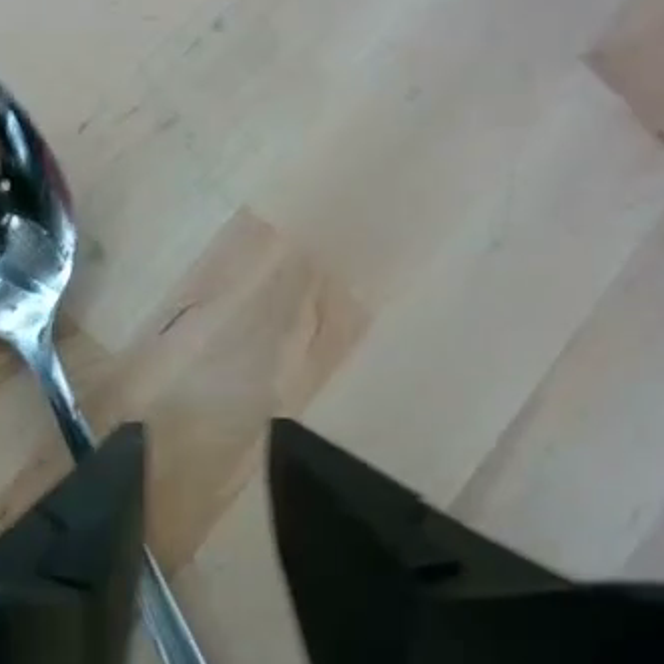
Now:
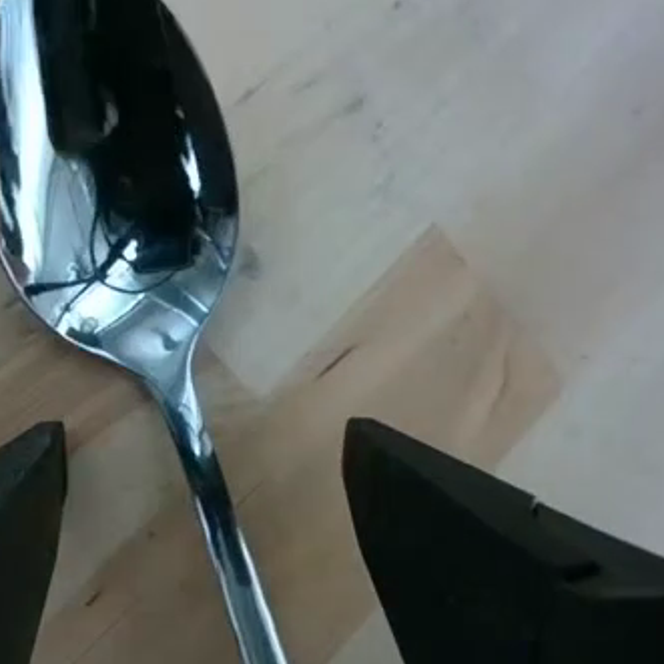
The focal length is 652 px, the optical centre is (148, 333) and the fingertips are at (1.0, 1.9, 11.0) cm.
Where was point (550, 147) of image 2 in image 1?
[338, 133]
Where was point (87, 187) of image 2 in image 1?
out of view
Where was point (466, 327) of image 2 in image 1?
[280, 283]
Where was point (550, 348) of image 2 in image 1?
[355, 292]
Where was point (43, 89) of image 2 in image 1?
out of view
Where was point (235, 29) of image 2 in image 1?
[69, 79]
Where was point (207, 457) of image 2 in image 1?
[73, 402]
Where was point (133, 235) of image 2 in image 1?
out of view
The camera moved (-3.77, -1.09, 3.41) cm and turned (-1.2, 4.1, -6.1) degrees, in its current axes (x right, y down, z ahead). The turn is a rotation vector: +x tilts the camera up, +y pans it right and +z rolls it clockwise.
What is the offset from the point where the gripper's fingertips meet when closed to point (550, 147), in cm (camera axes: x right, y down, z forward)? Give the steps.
Same point in image 1: (338, 133)
Lens distortion: small
Without the rotation = (338, 133) rotated by (1.2, -4.1, 6.1) degrees = (310, 141)
Parallax in x = 310 - 550 = -240 px
Pixels from centre = 310 - 148 = 162 px
Depth = (focal length × move right - pixels from centre × move ahead) / parallax = (652 × (-3.77) - 162 × 3.41) / (-240) = (-2458.04 - 552.42) / (-240) = -3010.46 / (-240) = 12.5 cm
Right of the camera = (x - centre x) × depth / focal length = (550 - 148) × 12.5 / 652 = 7.7 cm
Down from the camera = (y - centre y) × depth / focal length = (147 - 333) × 12.5 / 652 = -3.6 cm
From the fingertips = (right, down, depth) - fingertips = (7.7, -3.6, 12.5) - (1.0, 1.9, 11.0) = (6.7, -5.5, 1.5) cm
If I closed now, would that point be between the fingertips? no
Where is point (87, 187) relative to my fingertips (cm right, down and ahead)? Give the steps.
Same point in image 1: out of view, so can't triangulate
Depth by eye ≈ 9.9 cm
Right of the camera = (x - centre x) × depth / focal length = (87 - 148) × 9.9 / 652 = -0.9 cm
Down from the camera = (y - centre y) × depth / focal length = (187 - 333) × 9.9 / 652 = -2.2 cm
From the fingertips = (right, down, depth) - fingertips = (-0.9, -2.2, 9.9) - (1.0, 1.9, 11.0) = (-1.9, -4.1, -1.1) cm
If I closed now, would that point be between the fingertips? no
